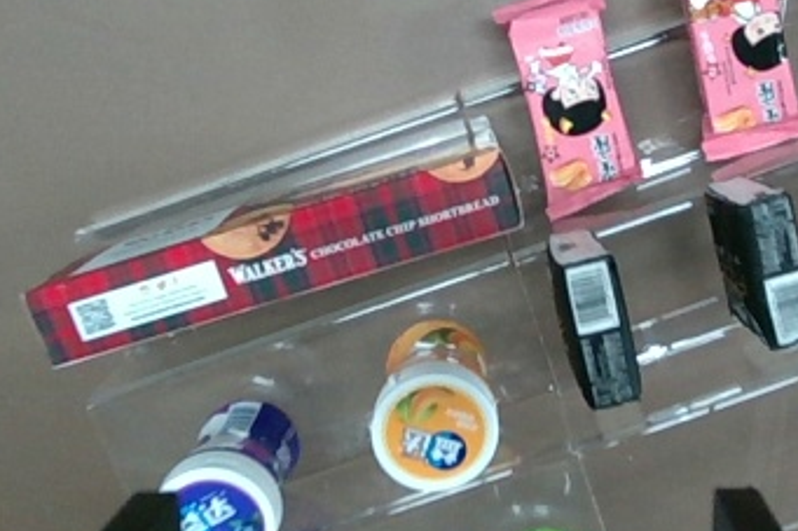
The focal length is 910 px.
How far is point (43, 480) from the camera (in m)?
0.556
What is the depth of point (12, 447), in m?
0.551
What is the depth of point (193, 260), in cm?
42.8
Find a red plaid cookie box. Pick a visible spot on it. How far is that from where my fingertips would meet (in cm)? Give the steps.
Where the fingertips would meet: pixel (456, 498), depth: about 15.5 cm
Red plaid cookie box: pixel (214, 267), depth: about 42.9 cm
Ahead = object depth - fingertip depth = 42.9 - 15.5 = 27.4 cm
Right of the fingertips: about -13.3 cm
Down from the fingertips: about -1.6 cm
Straight-line distance = sqrt(ahead^2 + right^2 + down^2) = sqrt(27.4^2 + (-13.3)^2 + (-1.6)^2) = 30.5 cm
